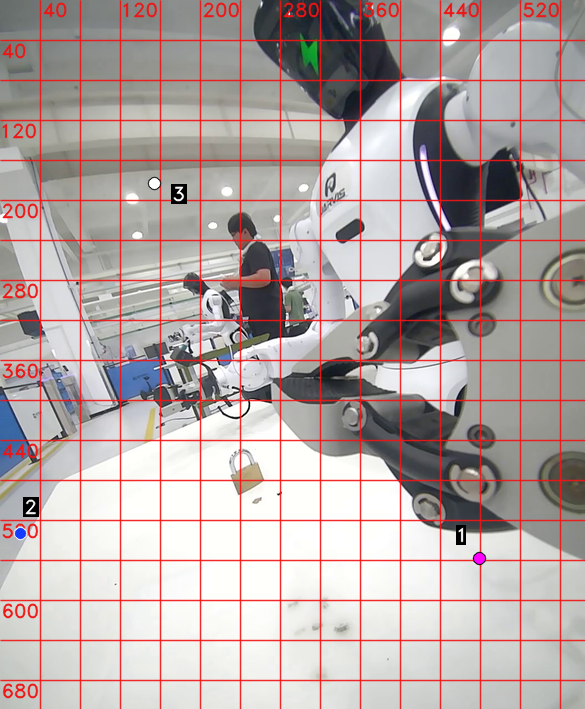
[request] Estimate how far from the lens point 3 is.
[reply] 3703 millimeters from the camera.
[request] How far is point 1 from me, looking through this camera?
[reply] It's roughly 203 millimeters from the lens.
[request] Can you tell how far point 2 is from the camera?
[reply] It's about 1741 millimeters away.
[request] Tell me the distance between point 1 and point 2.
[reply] Straight line: 2841 millimeters.
